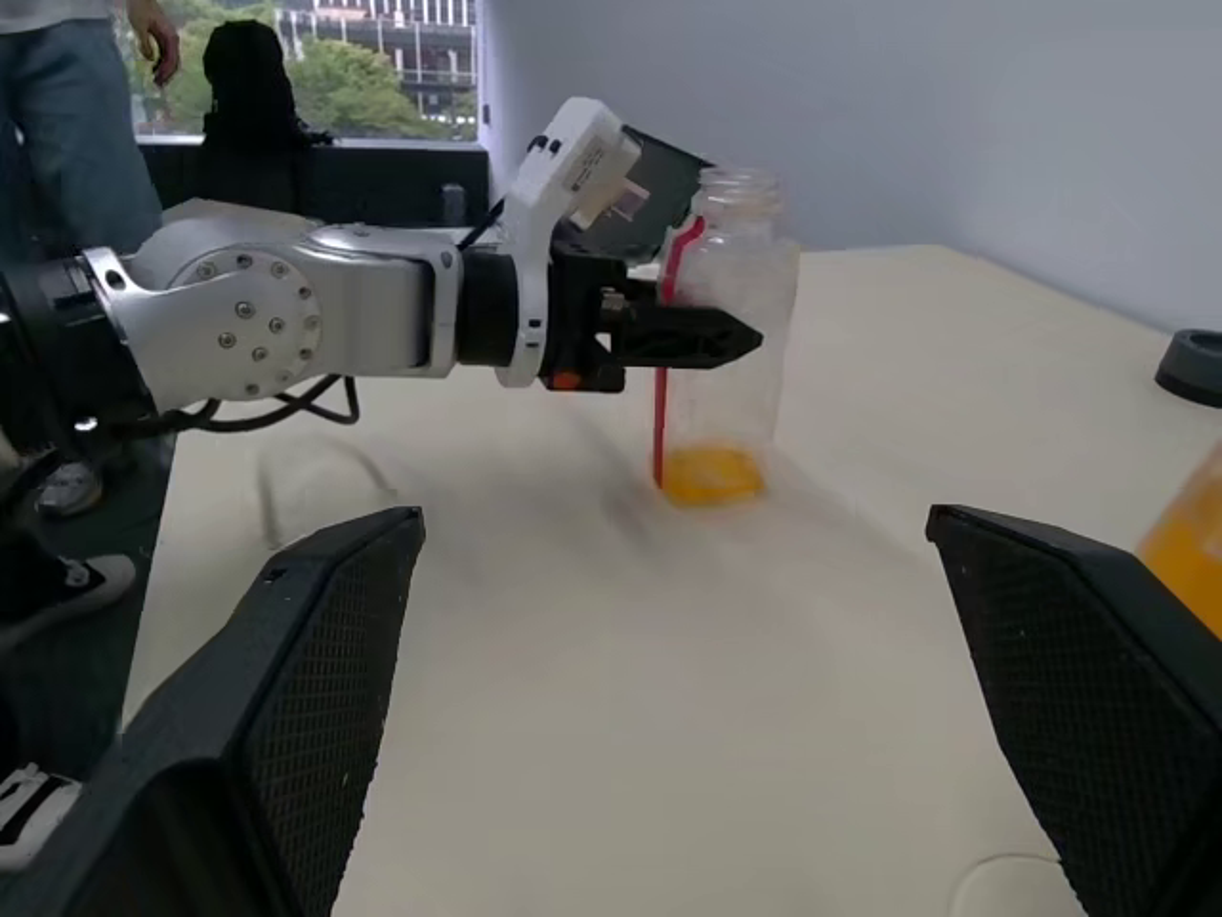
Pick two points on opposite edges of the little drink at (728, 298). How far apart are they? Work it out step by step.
Actual span ~ 16.9 cm
Edges: (713, 505), (738, 170)
Span in the image = sqrt((738 - 713)**2 + (505 - 170)**2) = 336 px
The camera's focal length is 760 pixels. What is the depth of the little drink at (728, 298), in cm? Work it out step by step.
Distance from the camera = focal length * actual span / span in the image = 760 * 16.9 / 336 = 38.2 cm
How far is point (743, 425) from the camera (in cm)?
39.8
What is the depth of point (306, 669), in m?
0.07
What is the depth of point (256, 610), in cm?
7.0
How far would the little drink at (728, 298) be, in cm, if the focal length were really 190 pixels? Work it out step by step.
Distance from the camera = focal length * actual span / span in the image = 190 * 16.9 / 336 = 9.6 cm
